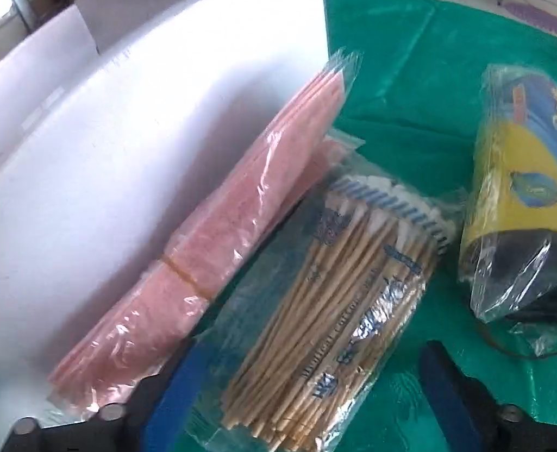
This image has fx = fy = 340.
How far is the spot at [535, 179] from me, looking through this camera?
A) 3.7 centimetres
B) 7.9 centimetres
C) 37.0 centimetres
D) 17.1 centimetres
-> B) 7.9 centimetres
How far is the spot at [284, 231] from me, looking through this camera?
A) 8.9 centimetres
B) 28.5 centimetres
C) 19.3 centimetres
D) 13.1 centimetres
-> D) 13.1 centimetres
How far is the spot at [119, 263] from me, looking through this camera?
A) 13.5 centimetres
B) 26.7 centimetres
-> A) 13.5 centimetres
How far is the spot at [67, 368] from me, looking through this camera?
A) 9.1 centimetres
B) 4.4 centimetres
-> A) 9.1 centimetres
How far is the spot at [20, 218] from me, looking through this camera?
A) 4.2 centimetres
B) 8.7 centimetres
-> B) 8.7 centimetres
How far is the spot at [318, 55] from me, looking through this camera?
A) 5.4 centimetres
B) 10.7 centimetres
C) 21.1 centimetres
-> C) 21.1 centimetres
